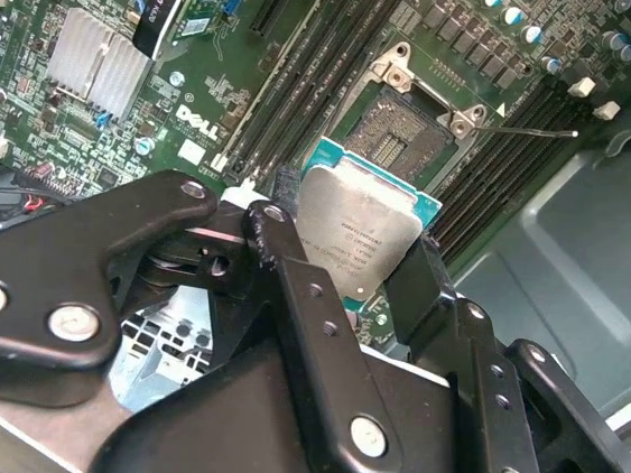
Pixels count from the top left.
**Which is nearer in depth, the cpu at (361, 231) or the socket at (408, 135)?
1: the cpu
2: the socket**
1: the cpu

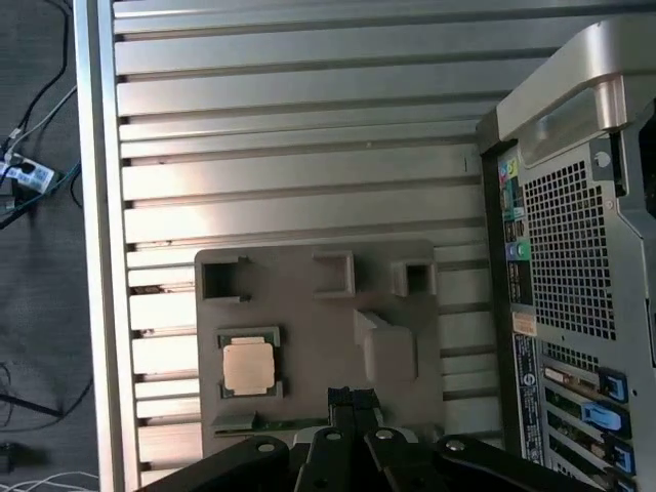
**Which is nearer in depth, point (359, 116) or point (548, 66)?
1: point (548, 66)
2: point (359, 116)**
1: point (548, 66)

